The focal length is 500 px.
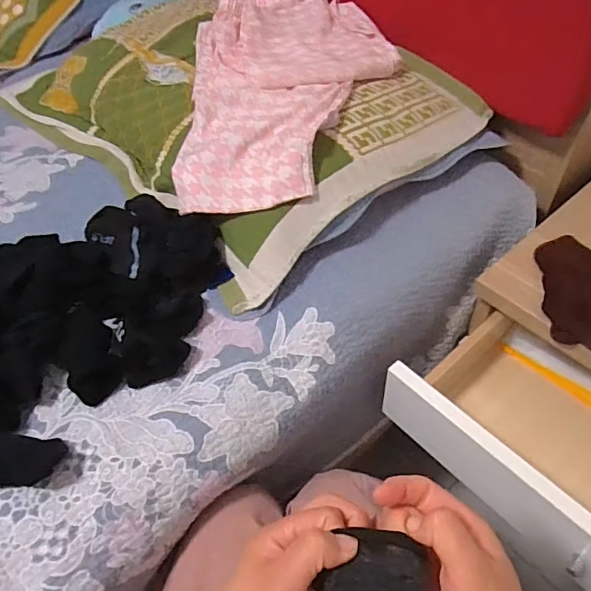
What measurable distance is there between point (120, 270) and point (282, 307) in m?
0.192

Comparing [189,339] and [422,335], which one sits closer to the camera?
[189,339]

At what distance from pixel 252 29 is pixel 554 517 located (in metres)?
0.741

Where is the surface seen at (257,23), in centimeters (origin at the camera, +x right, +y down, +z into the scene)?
(-5.7, -41.0, 75.9)

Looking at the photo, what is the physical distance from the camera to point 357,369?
0.577m

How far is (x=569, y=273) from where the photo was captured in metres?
0.579

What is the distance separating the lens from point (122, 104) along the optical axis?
2.494ft

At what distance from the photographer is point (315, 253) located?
2.018ft

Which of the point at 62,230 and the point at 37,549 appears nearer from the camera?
the point at 37,549

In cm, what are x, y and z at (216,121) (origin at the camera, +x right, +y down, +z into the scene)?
(-9.9, -21.8, 63.1)

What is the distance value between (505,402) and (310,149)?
1.318ft

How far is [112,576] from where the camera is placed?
0.448 metres

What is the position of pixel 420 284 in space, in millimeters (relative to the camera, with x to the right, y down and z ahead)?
(148, -13, 591)

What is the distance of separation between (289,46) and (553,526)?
691mm

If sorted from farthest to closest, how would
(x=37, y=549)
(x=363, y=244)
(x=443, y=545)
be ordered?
1. (x=363, y=244)
2. (x=37, y=549)
3. (x=443, y=545)

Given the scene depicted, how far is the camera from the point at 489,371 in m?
0.665

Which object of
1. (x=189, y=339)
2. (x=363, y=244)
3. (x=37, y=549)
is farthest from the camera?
(x=363, y=244)

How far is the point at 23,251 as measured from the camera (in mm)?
619

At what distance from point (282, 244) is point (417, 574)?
0.363 metres

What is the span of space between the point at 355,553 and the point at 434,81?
2.034 feet

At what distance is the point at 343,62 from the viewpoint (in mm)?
670

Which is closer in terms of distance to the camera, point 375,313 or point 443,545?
point 443,545

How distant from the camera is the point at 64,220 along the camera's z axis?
2.246 feet
